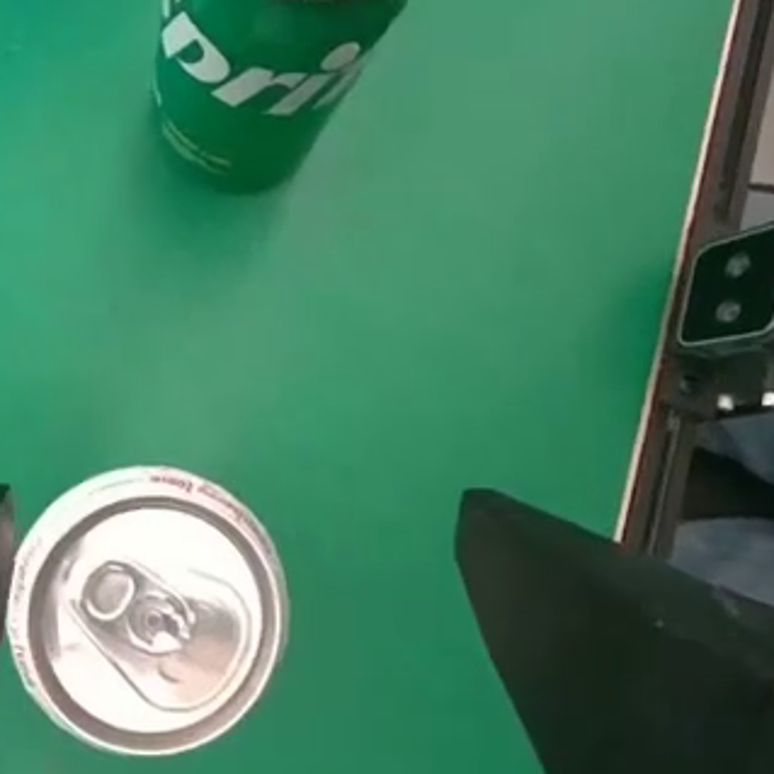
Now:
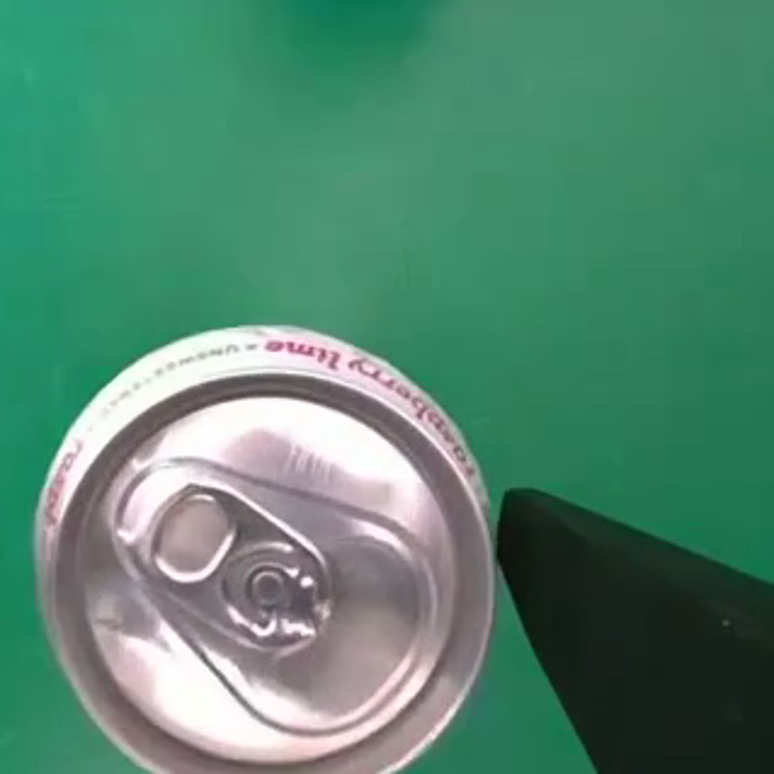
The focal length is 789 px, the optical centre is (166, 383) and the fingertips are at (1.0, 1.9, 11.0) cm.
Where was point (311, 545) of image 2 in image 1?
[177, 594]
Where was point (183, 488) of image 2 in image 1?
[103, 563]
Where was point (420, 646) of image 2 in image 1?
[241, 656]
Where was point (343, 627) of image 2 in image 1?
[197, 645]
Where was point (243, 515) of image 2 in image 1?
[138, 578]
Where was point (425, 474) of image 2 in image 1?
[243, 553]
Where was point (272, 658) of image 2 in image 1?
[157, 664]
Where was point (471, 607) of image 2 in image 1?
[270, 630]
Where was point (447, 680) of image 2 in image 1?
[257, 674]
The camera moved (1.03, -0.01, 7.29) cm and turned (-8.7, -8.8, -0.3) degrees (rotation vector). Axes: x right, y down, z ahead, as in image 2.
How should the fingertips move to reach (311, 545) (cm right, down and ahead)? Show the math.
Same point in image 1: (177, 594)
Lens distortion: small
With the camera's turn undone = (177, 594) rotated by (8.7, 8.8, 0.3) degrees = (297, 472)
Shift in y = 472 - 545 = -73 px
Pixels from centre = 472 - 383 = 89 px
Depth = (focal length * move down - pixels from centre * move ahead) / shift = (789 * (-0.01) - 89 * 7.29) / (-73) = (-7.89 - 648.81) / (-73) = -656.7 / (-73) = 9.0 cm
Right of the camera = (x - centre x) * depth / focal length = (311 - 166) * 9.0 / 789 = 1.7 cm
Down from the camera = (y - centre y) * depth / focal length = (545 - 383) * 9.0 / 789 = 1.8 cm
From the fingertips = (right, down, depth) - fingertips = (1.7, 1.8, 9.0) - (1.0, 1.9, 11.0) = (0.7, -0.1, -2.0) cm
Is that point where the fingertips would close? yes
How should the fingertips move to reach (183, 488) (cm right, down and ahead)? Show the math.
Same point in image 1: (103, 563)
Lens distortion: small
With the camera's turn undone = (103, 563) rotated by (8.7, 8.8, 0.3) degrees = (224, 440)
Shift in y = 440 - 488 = -48 px
Pixels from centre = 440 - 383 = 57 px
Depth = (focal length * move down - pixels from centre * move ahead) / shift = (789 * (-0.01) - 57 * 7.29) / (-48) = (-7.89 - 415.53) / (-48) = -423.42 / (-48) = 8.8 cm
Right of the camera = (x - centre x) * depth / focal length = (183 - 166) * 8.8 / 789 = 0.2 cm
Down from the camera = (y - centre y) * depth / focal length = (488 - 383) * 8.8 / 789 = 1.2 cm
From the fingertips = (right, down, depth) - fingertips = (0.2, 1.2, 8.8) - (1.0, 1.9, 11.0) = (-0.8, -0.7, -2.2) cm
Is that point where the fingertips would close? maybe
